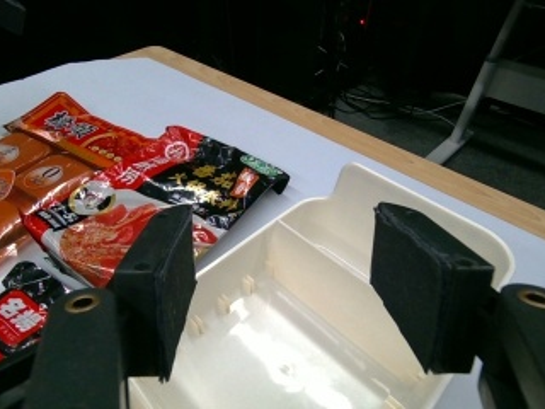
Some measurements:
The white box at (300,307) lies at roughly two hundred eighty-two millimetres from the camera.
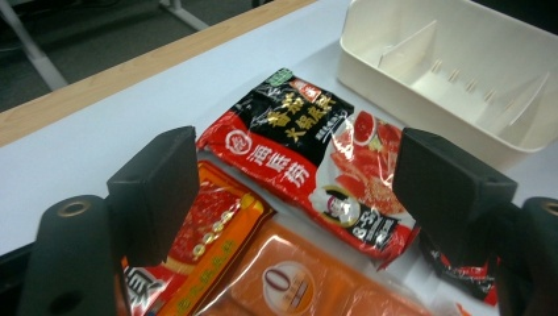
The white box at (462,73) lies at roughly three hundred sixty-three millimetres from the camera.
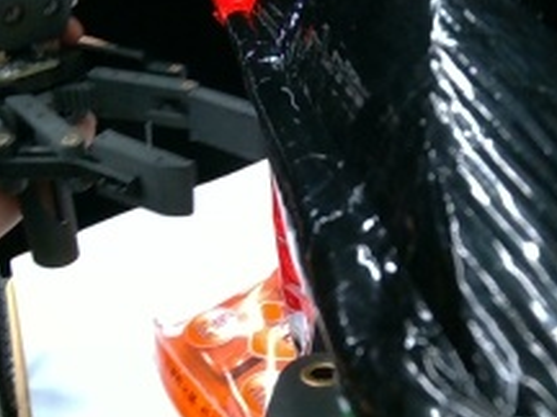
The orange packet at (228,369) lies at roughly three hundred sixty-nine millimetres from the camera.
